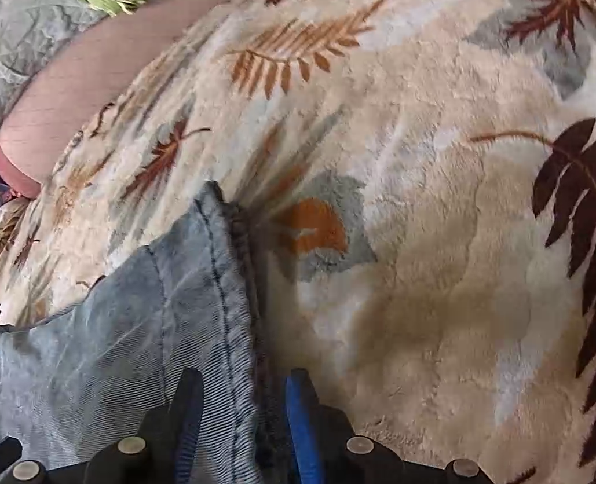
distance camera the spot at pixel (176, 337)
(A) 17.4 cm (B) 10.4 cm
(A) 17.4 cm

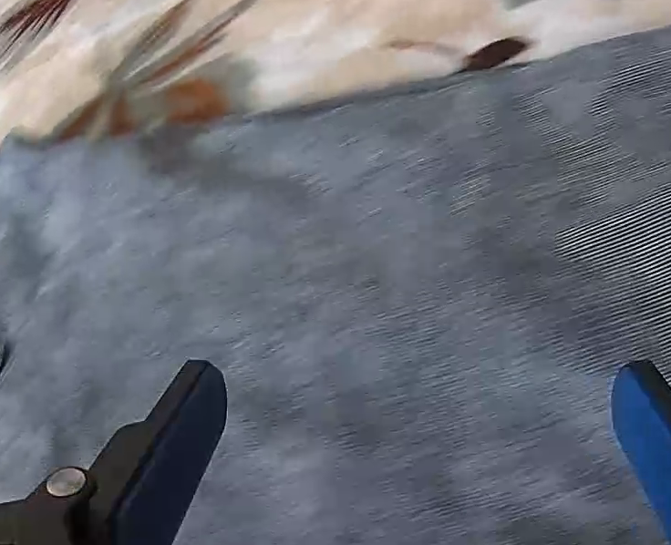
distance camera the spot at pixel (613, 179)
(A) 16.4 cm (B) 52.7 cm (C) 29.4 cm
(A) 16.4 cm

